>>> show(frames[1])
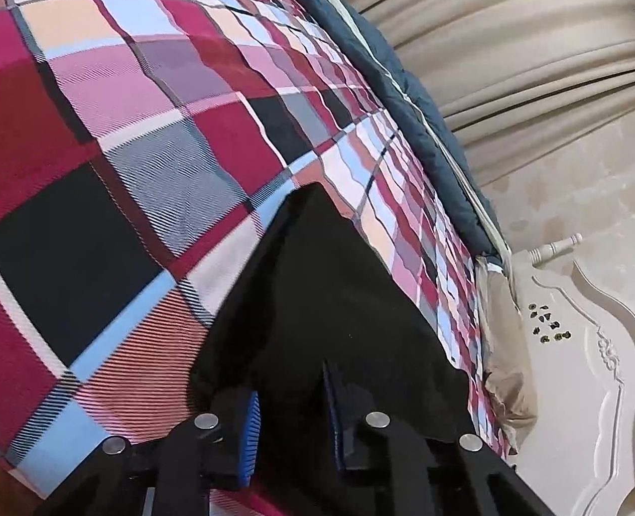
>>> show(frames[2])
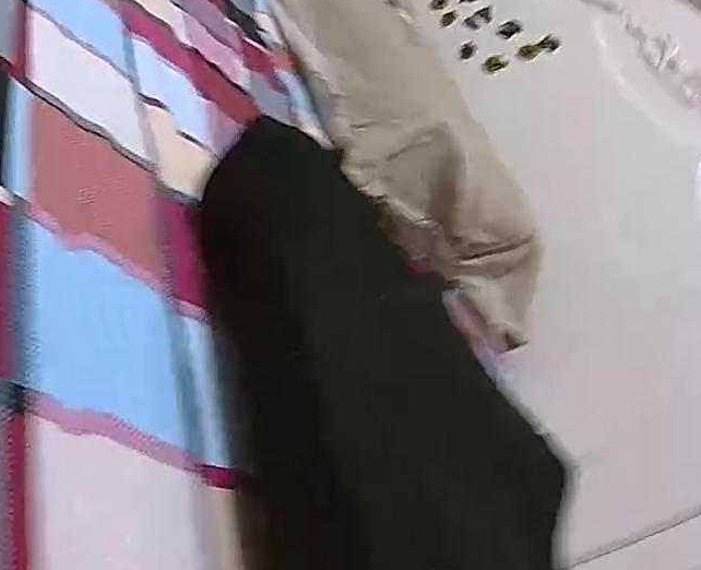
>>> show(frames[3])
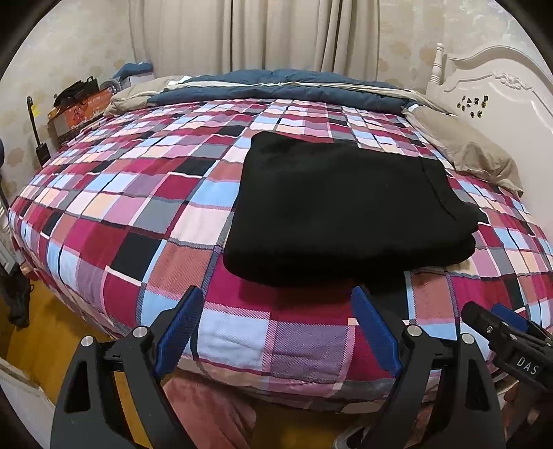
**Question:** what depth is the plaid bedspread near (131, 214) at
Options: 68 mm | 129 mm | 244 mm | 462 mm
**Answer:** 244 mm

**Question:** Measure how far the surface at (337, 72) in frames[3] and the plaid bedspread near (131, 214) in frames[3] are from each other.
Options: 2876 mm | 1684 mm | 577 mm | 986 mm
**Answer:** 1684 mm

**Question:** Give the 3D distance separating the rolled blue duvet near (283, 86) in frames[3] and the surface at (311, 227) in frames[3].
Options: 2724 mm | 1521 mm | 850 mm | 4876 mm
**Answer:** 850 mm

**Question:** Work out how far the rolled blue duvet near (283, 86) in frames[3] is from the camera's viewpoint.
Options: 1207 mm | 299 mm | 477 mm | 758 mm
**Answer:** 758 mm

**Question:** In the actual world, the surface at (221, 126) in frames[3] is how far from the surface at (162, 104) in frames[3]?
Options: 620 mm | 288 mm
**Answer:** 620 mm

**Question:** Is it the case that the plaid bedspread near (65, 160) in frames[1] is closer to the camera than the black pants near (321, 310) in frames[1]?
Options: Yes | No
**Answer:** Yes

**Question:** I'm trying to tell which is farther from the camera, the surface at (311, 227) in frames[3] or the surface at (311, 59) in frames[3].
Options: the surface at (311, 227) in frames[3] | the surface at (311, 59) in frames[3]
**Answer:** the surface at (311, 59) in frames[3]

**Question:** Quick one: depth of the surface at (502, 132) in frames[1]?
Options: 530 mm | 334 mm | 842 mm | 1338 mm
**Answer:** 1338 mm

